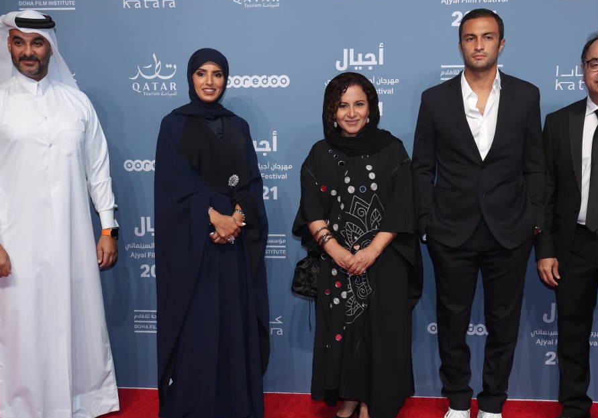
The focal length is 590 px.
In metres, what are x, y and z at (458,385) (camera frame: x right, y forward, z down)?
(0.86, 3.14, 0.95)

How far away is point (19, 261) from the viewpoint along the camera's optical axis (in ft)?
9.89

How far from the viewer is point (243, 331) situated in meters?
3.19

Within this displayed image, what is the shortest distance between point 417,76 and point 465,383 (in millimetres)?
1742

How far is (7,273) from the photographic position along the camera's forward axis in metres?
2.95

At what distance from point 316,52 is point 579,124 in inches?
58.3

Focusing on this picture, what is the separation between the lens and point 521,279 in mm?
3046

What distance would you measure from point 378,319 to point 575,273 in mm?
1042

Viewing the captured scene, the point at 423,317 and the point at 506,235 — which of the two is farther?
the point at 423,317

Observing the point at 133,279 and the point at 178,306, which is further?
the point at 133,279

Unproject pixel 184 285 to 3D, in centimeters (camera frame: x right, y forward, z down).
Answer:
(-59, 302, 39)

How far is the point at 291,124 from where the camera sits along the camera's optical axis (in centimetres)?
356

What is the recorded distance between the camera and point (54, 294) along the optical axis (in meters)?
3.11

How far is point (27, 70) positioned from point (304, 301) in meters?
2.01

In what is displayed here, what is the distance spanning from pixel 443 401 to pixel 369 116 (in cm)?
184

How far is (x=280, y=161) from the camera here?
11.8ft

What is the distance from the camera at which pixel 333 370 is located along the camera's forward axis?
311 centimetres

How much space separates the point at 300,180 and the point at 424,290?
1036 mm

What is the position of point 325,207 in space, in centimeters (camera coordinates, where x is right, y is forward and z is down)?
(14, 309, -1)

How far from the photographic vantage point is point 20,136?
118 inches

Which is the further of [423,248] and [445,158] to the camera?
[423,248]
